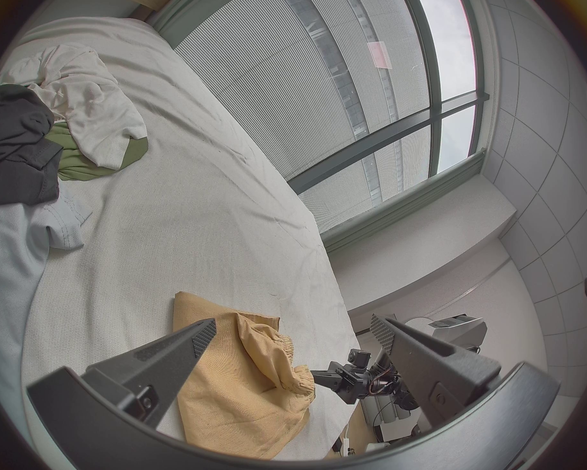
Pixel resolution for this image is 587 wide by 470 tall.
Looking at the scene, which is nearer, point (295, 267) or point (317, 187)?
point (295, 267)

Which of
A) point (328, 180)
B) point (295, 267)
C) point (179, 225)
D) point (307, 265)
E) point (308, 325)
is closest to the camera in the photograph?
point (179, 225)

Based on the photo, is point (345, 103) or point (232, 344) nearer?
point (232, 344)

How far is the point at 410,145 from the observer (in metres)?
1.279

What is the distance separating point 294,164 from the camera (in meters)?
1.336

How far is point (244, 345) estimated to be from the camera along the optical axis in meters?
0.193

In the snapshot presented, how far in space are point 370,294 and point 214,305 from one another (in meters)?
1.981

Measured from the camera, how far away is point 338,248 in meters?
2.040

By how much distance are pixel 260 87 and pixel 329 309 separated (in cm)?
133.5

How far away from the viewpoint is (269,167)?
40.35 inches

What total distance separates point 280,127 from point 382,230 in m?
1.660

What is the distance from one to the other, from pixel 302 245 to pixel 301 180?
793 mm

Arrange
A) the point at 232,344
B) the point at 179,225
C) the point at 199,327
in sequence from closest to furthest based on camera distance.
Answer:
the point at 199,327 → the point at 232,344 → the point at 179,225

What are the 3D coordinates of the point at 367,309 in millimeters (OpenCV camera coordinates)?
(1006, 1003, 2035)

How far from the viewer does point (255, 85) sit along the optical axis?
0.810 m

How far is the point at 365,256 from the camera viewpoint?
1.953 metres

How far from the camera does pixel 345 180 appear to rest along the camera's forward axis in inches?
57.22

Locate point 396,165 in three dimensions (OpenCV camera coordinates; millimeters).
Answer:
(1014, -686, 1421)

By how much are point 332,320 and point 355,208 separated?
4.417ft

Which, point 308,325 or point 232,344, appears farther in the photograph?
point 308,325

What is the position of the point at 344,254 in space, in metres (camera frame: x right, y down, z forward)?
(0.657, 0.251, 2.079)

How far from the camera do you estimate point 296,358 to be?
336 millimetres

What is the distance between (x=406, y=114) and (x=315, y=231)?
4.458 ft
